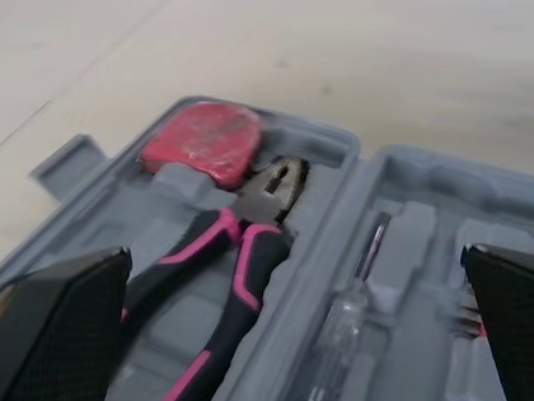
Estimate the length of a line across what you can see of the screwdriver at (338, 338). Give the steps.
Real size ≈ 1.5 cm
Endpoints: (321, 333), (358, 345)
Apparent size = sqrt((358 - 321)^2 + (345 - 333)^2) = 39 px
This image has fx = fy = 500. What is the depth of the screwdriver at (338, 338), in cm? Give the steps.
Distance = focal length * real size / apparent size = 500 * 1.5 / 39 = 19.2 cm
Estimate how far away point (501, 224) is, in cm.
24.4
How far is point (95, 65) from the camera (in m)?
0.40
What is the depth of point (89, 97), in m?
0.36
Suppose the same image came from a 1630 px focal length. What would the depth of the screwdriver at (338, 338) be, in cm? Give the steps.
Distance = focal length * real size / apparent size = 1630 * 1.5 / 39 = 62.7 cm
